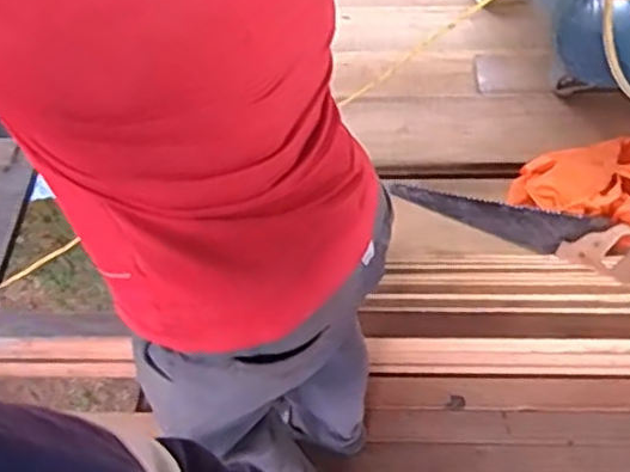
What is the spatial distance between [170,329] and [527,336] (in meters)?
0.95

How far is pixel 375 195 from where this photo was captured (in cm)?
83.2

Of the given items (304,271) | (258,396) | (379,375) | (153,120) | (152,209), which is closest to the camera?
(153,120)

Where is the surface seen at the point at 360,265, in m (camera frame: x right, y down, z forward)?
(0.051, 0.033, 0.831)

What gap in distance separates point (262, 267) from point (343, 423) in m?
0.79

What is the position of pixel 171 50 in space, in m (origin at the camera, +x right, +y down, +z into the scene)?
(-0.081, -0.106, 0.425)

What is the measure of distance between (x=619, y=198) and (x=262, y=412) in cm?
77.3

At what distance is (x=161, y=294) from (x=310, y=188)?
0.17 m

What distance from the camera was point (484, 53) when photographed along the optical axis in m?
1.72

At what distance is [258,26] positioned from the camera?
497mm

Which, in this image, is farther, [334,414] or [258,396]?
[334,414]

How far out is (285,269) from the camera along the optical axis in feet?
2.36

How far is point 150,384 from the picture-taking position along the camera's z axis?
0.88 metres

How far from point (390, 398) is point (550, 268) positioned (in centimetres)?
42.5

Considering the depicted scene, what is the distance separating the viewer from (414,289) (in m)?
1.46

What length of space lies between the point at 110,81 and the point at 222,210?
0.745 feet

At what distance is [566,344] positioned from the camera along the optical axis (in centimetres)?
150.0

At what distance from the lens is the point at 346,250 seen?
79.0 cm

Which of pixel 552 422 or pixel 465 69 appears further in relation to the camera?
pixel 465 69

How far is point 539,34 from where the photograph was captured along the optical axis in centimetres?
173.5

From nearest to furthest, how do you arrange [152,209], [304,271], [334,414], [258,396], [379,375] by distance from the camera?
1. [152,209]
2. [304,271]
3. [258,396]
4. [334,414]
5. [379,375]

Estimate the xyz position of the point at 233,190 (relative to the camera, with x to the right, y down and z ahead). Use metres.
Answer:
(-0.066, -0.038, 0.613)
